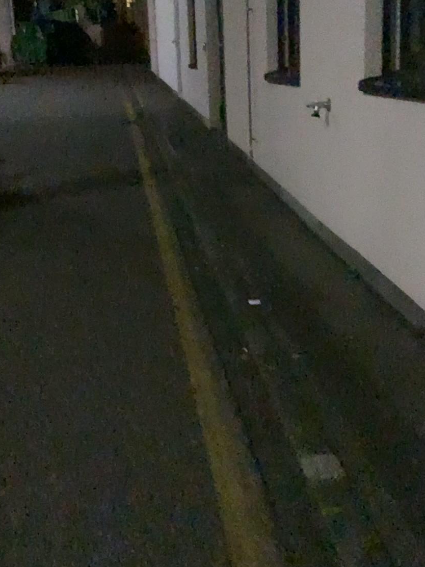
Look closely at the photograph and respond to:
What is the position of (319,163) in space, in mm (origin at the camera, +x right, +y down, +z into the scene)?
(640, -717, 4839)

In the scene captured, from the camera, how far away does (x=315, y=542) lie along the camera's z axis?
2.28 m

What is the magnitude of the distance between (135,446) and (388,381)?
3.26 ft

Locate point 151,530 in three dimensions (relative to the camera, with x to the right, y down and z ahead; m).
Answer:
(-0.17, 0.69, 2.33)

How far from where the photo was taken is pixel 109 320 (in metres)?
3.93

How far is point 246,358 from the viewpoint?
3.46m

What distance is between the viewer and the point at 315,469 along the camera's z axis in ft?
8.44

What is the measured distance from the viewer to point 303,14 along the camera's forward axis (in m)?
4.70

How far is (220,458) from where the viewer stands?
2693 mm

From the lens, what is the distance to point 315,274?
4.37 metres

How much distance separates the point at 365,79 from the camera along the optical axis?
3931 mm

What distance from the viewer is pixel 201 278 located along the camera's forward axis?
445cm

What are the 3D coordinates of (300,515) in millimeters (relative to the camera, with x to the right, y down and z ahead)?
(254, 670, 2405)
